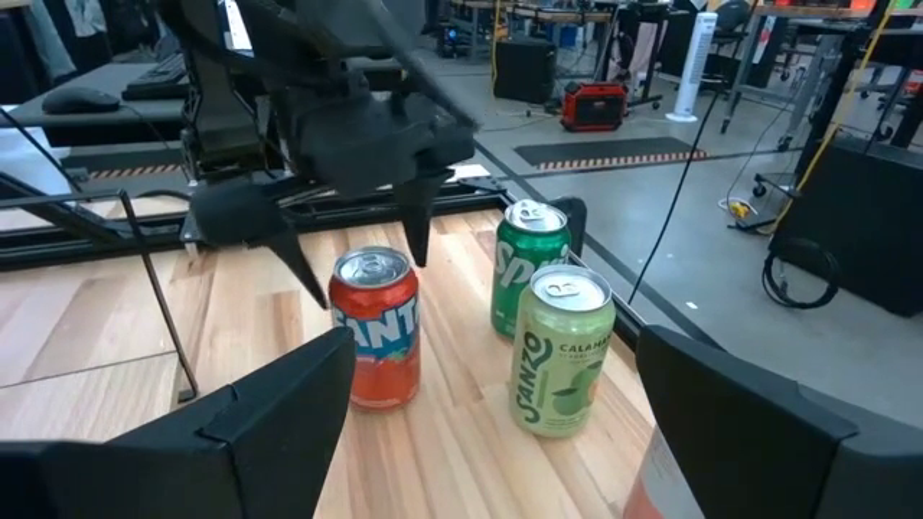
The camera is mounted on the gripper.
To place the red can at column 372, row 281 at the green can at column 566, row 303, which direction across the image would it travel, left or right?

right

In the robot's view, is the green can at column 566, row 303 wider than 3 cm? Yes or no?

yes

